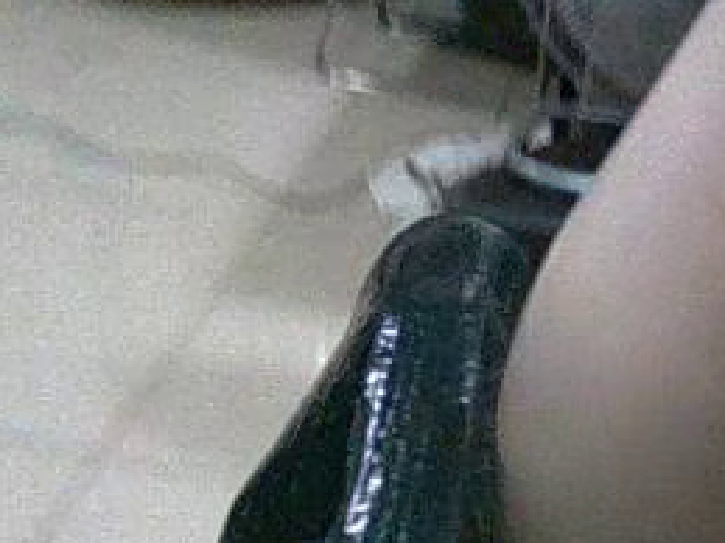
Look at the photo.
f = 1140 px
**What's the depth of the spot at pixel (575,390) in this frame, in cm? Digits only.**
6.1

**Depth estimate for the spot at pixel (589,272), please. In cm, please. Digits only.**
6.1

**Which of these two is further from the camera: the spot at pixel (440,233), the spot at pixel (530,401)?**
spot at pixel (440,233)

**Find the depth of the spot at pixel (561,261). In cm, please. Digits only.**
6.4

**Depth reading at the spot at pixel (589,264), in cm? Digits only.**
6.1

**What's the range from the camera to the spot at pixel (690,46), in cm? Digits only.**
6.0

